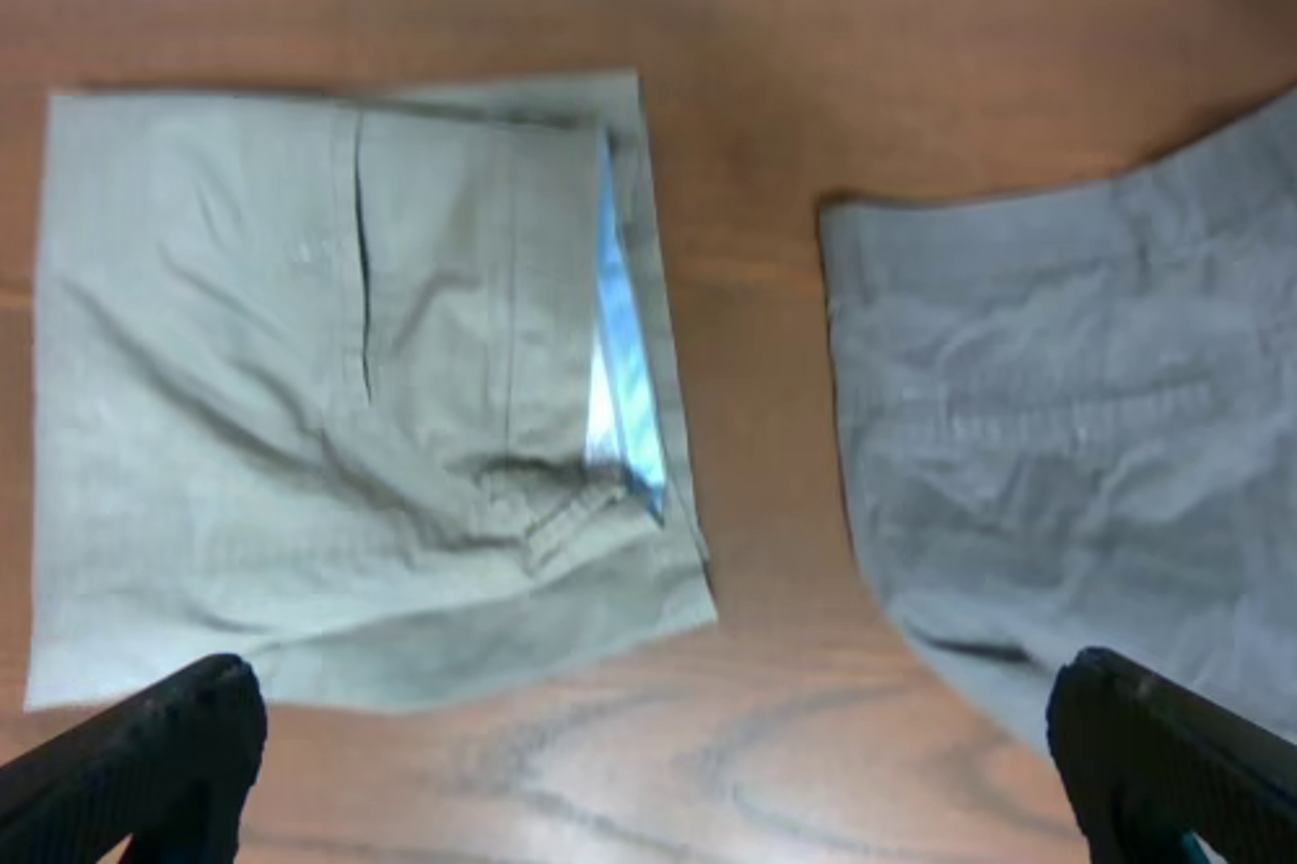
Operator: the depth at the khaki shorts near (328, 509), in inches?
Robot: 13.7 inches from the camera.
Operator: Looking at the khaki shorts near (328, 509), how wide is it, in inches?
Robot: Maybe 11.0 inches.
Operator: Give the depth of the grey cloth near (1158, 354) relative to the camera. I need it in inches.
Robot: Close to 15.8 inches.
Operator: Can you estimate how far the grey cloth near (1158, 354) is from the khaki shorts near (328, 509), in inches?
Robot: Best guess: 15.2 inches.
